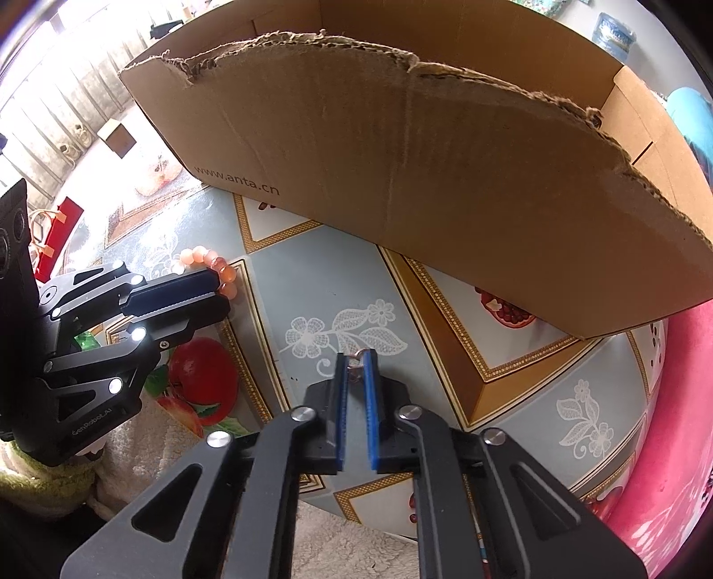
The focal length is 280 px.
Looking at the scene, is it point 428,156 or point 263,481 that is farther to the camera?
point 428,156

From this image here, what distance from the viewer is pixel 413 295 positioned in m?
0.140

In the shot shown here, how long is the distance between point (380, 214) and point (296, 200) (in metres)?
0.053

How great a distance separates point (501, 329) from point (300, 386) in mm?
109

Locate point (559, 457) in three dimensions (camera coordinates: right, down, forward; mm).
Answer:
(121, 96, 105)

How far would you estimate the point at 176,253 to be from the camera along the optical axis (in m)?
0.158

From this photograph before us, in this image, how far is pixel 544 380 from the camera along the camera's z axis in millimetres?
120

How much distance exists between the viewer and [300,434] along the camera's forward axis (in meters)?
0.072

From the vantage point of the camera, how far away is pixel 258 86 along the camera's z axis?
0.067 m

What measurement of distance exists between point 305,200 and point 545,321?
0.150 metres

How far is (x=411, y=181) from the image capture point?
0.286 feet

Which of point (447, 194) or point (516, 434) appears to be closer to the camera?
point (447, 194)

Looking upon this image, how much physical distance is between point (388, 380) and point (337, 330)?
0.045 m

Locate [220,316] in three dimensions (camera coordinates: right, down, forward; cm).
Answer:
(-6.8, 1.1, 12.8)

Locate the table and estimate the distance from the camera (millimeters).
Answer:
(285,285), 146 millimeters

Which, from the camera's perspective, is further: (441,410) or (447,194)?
(441,410)

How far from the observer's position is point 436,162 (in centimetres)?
7.3

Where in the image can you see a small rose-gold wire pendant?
(355, 355)

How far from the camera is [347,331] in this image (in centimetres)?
13.6
